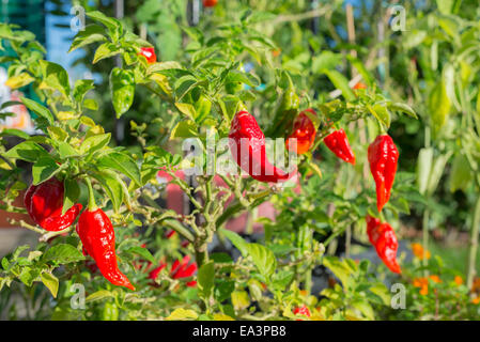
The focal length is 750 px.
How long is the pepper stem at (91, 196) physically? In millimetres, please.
around 24 millimetres
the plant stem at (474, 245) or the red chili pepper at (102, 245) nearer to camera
the red chili pepper
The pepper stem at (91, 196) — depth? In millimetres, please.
around 556 millimetres
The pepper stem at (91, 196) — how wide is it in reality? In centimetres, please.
around 0.4 centimetres
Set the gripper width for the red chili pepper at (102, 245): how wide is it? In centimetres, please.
around 2.5 centimetres
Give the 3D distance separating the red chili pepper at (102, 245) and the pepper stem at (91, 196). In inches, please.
around 1.5 inches
